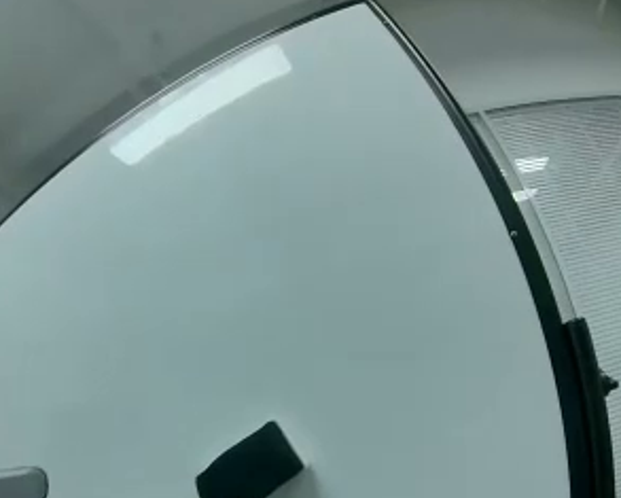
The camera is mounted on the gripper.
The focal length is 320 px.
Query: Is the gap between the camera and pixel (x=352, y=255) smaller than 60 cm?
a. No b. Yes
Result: b
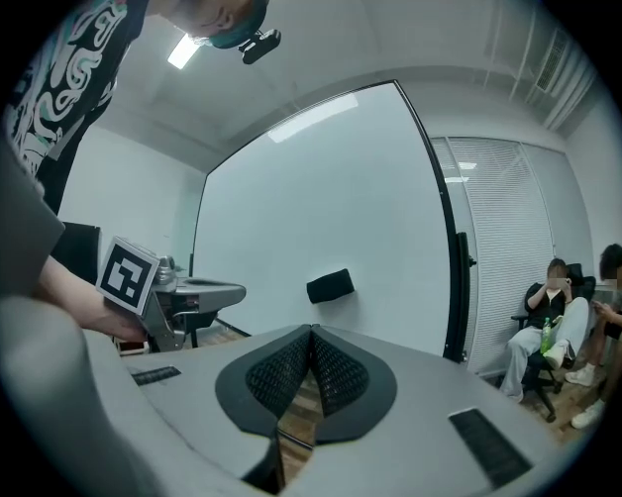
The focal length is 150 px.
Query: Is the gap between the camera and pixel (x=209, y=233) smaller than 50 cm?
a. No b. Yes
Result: a
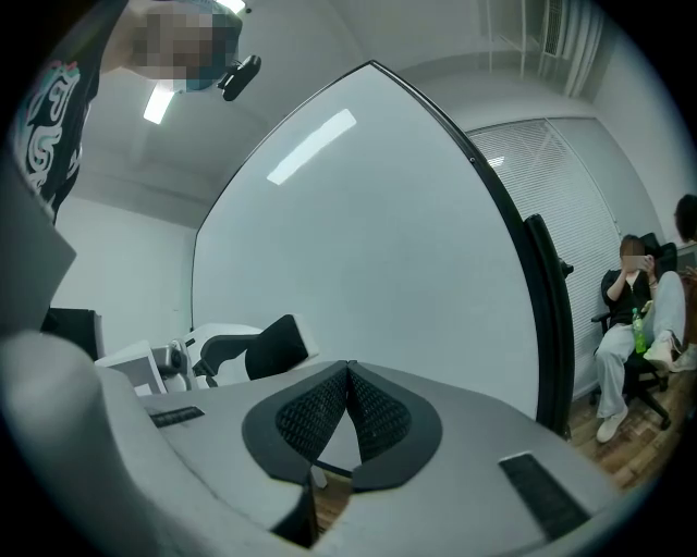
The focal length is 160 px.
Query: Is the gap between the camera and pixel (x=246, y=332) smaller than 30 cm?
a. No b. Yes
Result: b
